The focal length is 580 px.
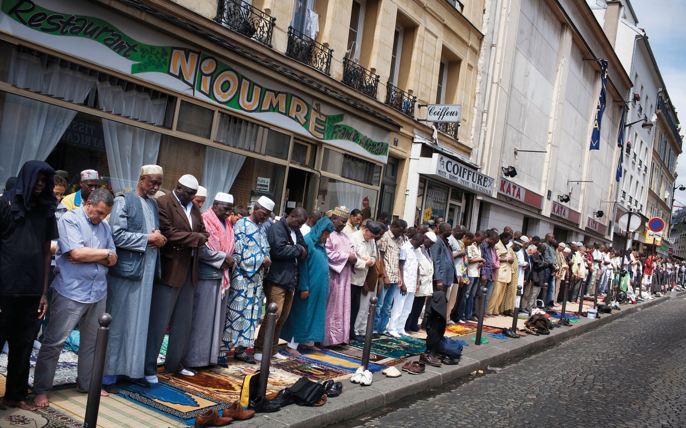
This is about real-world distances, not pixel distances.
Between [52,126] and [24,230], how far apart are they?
3951 mm

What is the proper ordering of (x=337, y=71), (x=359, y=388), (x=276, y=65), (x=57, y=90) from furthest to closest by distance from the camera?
(x=337, y=71), (x=276, y=65), (x=57, y=90), (x=359, y=388)

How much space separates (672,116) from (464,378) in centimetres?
6039

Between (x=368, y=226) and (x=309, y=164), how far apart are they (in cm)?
462

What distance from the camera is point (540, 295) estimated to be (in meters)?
16.7

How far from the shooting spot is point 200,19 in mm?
9581

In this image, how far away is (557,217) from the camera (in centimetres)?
2884

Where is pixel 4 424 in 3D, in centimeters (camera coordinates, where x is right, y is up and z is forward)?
(-245, -153, 417)

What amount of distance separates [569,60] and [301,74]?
19816 millimetres

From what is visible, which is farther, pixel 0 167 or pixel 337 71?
pixel 337 71

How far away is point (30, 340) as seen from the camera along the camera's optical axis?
4553mm

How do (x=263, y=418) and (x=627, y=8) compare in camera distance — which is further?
(x=627, y=8)

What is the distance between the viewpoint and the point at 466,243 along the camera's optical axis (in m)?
11.9

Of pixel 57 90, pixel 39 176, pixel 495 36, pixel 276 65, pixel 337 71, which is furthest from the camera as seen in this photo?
pixel 495 36

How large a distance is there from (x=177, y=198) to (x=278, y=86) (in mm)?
5942

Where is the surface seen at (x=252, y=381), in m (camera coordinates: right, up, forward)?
(-0.82, -1.50, 5.20)

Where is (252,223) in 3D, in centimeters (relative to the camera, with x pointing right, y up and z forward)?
(-105, -11, 675)

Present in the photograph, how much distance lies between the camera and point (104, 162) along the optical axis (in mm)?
8485

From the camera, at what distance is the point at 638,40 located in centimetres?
3955

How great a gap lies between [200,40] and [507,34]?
551 inches

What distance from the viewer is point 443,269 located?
10.5m

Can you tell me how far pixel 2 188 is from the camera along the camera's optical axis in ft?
24.1
